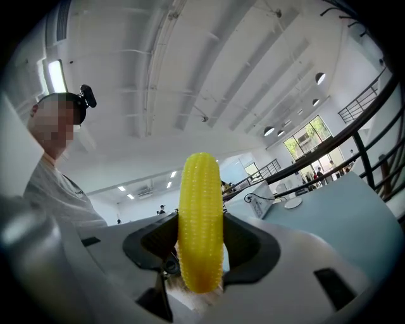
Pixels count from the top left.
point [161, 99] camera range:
199 centimetres
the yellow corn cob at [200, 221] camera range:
9 centimetres
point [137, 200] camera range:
529 centimetres
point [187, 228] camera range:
9 centimetres
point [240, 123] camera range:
445 centimetres
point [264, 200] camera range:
70 centimetres
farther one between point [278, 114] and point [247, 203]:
Point [278, 114]
